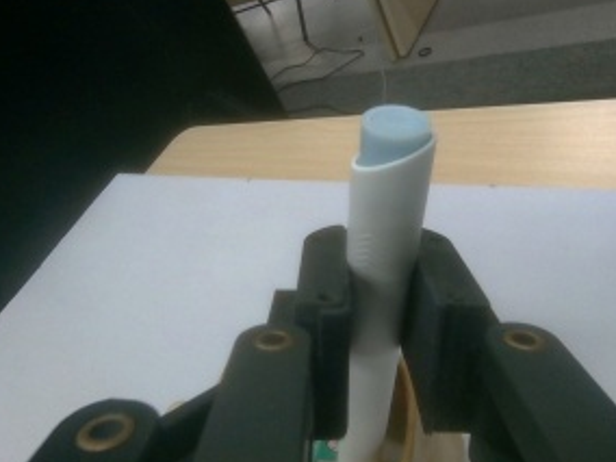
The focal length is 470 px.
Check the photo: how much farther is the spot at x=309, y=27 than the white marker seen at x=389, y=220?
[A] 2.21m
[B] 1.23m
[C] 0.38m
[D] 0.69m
A
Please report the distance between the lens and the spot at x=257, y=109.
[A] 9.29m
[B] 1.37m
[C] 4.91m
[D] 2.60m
B
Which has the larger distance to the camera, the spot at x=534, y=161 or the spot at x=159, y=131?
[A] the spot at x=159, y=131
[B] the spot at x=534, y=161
A
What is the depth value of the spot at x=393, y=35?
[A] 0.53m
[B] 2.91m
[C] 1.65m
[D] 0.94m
C
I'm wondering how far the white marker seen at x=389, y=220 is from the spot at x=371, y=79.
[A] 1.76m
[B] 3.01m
A
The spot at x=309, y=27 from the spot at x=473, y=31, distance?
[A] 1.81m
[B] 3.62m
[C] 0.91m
C
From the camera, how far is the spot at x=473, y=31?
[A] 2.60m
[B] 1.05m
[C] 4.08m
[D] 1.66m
D
